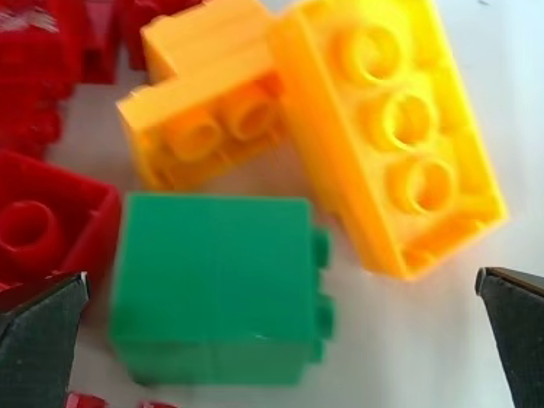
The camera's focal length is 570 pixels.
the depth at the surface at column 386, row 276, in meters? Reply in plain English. Relative to the camera, the surface at column 386, row 276 sits at a depth of 0.137 m.
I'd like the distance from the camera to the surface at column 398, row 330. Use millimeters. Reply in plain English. The camera is separated from the surface at column 398, row 330 by 130 mm.
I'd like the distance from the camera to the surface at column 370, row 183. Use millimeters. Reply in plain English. The z-distance from the camera to the surface at column 370, row 183 is 117 mm.
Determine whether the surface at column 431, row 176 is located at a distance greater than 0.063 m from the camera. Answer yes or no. Yes
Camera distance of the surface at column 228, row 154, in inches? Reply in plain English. The camera is separated from the surface at column 228, row 154 by 5.9 in.
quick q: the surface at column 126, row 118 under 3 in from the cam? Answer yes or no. No
